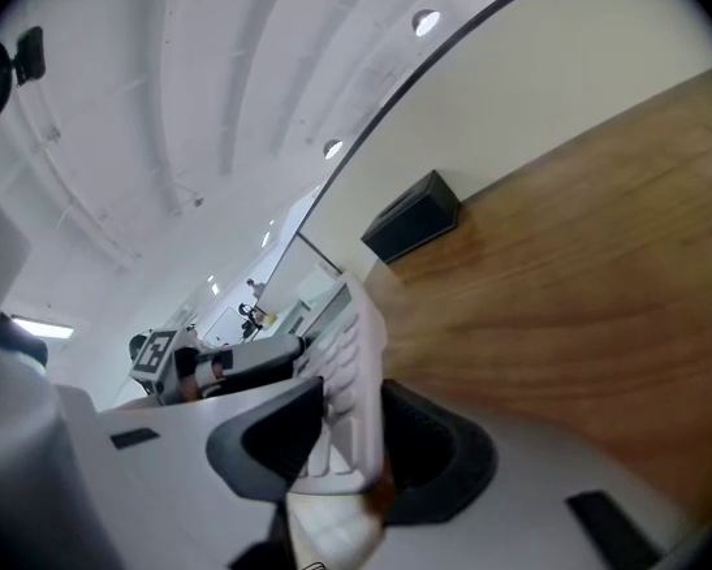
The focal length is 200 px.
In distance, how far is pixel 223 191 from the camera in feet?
10.234

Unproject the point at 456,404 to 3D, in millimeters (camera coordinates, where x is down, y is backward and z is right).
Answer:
(99, -138, 83)

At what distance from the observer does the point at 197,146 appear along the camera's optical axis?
2187 millimetres

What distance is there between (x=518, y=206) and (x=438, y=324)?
21.8cm

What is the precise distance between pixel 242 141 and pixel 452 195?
162.87 inches

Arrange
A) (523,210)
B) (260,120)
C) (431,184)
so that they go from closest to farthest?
1. (523,210)
2. (431,184)
3. (260,120)

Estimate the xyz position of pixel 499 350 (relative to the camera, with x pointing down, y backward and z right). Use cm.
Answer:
(5.6, -14.1, 12.1)

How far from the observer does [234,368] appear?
5.96 inches

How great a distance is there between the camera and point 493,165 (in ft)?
1.011

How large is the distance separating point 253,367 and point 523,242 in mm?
316

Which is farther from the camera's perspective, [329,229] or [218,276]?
[218,276]

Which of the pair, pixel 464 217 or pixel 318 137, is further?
pixel 318 137

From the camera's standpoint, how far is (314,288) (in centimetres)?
86.6

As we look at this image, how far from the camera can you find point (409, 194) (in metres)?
0.384

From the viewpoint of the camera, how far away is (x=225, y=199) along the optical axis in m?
3.229

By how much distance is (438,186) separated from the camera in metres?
0.347

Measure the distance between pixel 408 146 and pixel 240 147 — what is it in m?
4.056

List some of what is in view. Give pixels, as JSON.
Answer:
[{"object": "calculator", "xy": [342, 397]}]
